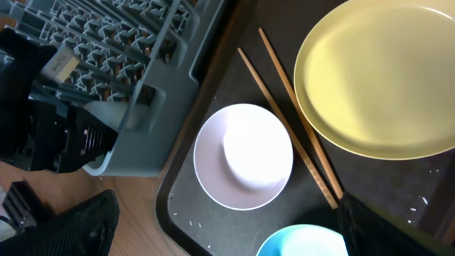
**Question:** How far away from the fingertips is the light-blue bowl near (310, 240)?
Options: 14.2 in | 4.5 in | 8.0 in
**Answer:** 8.0 in

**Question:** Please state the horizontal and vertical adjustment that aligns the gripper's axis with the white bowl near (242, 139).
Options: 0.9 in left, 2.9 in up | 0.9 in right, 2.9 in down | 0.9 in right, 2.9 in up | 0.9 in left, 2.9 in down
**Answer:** 0.9 in right, 2.9 in down

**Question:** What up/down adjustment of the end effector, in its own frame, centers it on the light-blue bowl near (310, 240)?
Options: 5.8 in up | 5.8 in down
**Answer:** 5.8 in down

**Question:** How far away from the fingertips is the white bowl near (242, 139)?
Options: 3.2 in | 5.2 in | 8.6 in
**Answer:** 8.6 in

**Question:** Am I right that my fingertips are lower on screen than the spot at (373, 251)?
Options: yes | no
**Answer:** no

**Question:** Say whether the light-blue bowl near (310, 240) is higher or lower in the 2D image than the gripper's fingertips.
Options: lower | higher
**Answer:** lower

